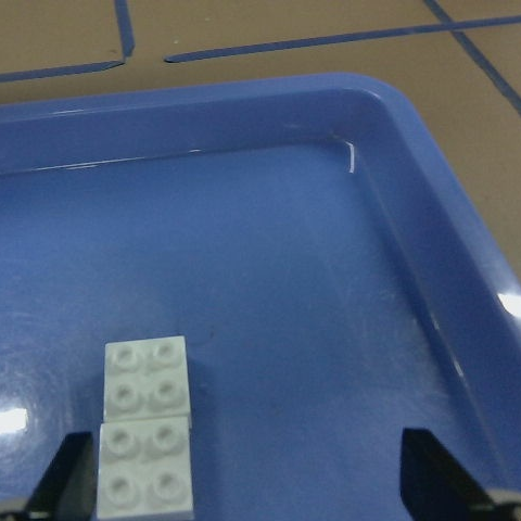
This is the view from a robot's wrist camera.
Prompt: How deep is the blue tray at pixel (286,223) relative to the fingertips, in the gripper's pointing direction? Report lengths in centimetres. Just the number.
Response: 11.3

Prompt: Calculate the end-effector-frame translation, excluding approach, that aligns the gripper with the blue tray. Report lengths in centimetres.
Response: 2.9 right / 6.5 up

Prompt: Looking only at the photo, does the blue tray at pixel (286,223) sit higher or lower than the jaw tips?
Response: higher

